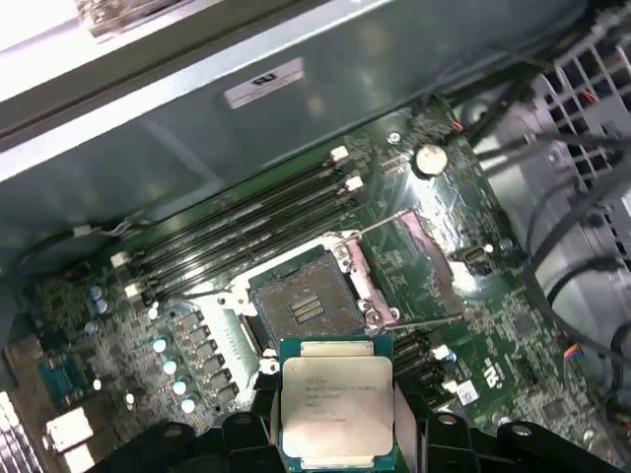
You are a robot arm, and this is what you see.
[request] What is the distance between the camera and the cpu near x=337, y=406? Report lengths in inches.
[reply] 5.7 inches.
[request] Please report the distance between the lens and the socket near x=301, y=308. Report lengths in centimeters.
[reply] 24.7 centimeters.
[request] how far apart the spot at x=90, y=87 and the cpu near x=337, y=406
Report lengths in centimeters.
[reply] 13.1 centimeters.
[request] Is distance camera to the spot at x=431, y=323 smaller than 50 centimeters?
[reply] Yes.
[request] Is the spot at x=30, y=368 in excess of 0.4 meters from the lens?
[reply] No.
